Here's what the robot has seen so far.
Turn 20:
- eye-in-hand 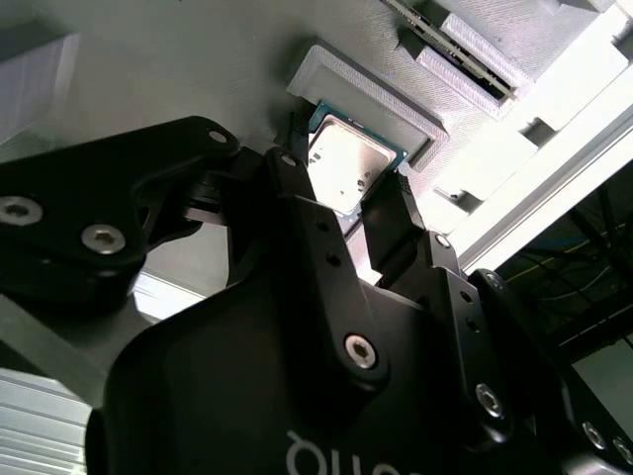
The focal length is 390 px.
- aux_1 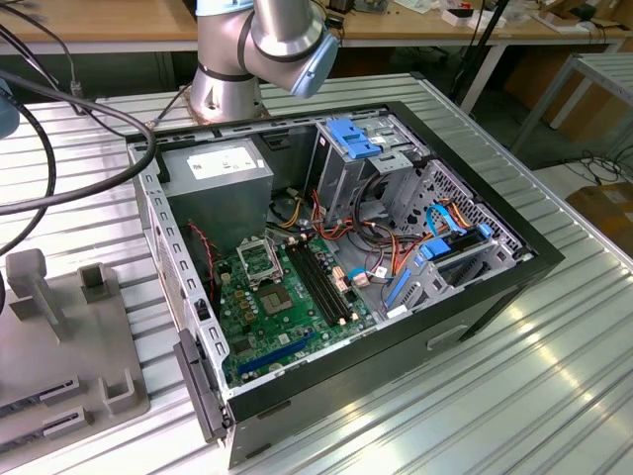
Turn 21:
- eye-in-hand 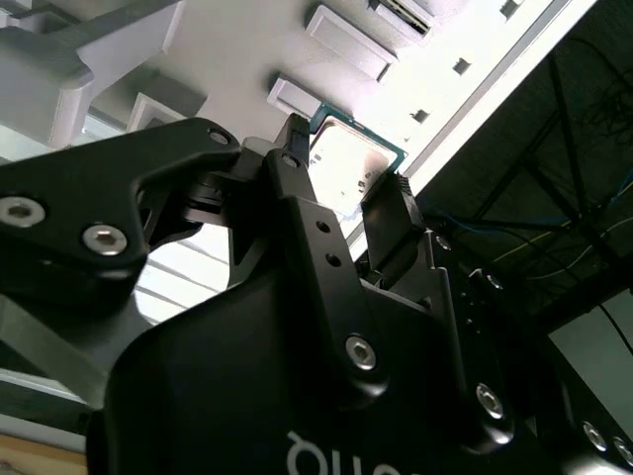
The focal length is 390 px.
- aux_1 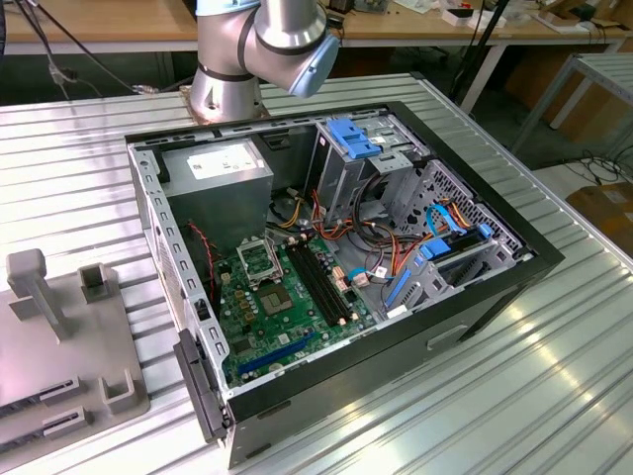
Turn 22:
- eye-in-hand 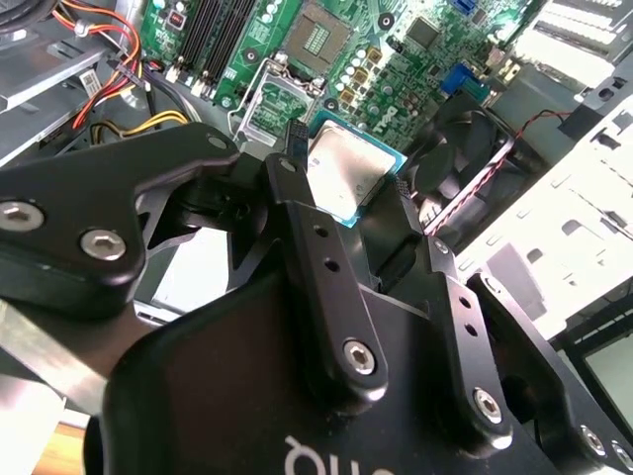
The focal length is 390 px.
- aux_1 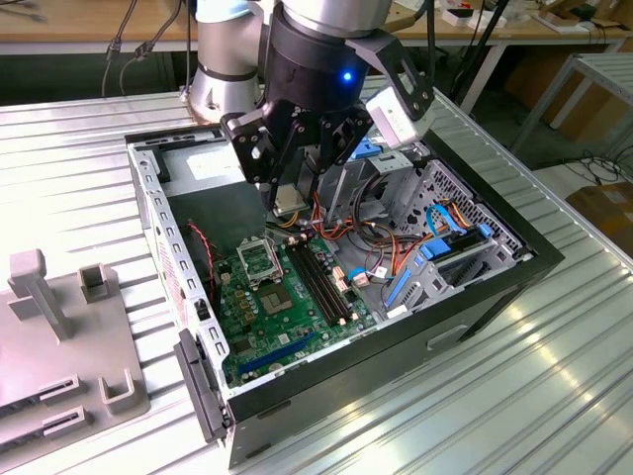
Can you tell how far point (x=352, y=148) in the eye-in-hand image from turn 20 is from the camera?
It's roughly 14.0 cm from the lens.
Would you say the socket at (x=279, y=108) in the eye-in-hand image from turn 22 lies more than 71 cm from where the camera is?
no
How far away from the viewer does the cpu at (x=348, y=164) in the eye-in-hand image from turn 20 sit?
Somewhere near 14.4 cm.
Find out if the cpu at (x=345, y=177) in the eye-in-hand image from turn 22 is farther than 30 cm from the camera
no
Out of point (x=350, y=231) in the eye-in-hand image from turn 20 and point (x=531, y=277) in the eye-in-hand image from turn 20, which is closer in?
The closer one is point (x=350, y=231) in the eye-in-hand image from turn 20.
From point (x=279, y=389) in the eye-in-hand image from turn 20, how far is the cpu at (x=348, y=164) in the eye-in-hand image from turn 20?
Estimated: 9.6 cm.
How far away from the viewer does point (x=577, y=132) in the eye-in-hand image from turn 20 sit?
About 15.7 cm.
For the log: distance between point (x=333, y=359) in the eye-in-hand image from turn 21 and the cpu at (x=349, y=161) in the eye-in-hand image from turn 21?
About 10.0 cm apart.
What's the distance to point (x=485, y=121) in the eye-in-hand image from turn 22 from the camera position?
Close to 23.3 cm.
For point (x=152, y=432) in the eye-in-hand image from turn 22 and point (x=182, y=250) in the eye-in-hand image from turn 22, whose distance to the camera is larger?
The more distant is point (x=182, y=250) in the eye-in-hand image from turn 22.
